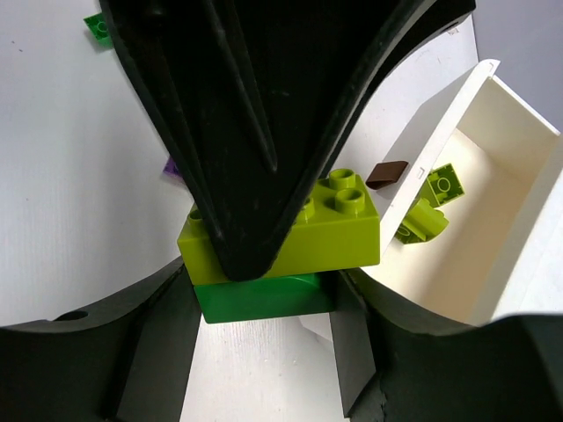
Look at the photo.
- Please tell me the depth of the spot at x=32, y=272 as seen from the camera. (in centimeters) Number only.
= 37.1
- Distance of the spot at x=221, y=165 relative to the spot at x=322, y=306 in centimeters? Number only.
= 6.6
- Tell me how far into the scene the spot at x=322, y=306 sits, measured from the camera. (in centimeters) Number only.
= 12.5
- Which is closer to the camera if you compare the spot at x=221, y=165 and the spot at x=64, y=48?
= spot at x=221, y=165
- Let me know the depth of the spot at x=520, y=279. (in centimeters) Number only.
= 23.5
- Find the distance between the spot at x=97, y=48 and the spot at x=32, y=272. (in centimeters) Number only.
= 27.6
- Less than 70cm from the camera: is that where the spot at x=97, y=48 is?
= Yes
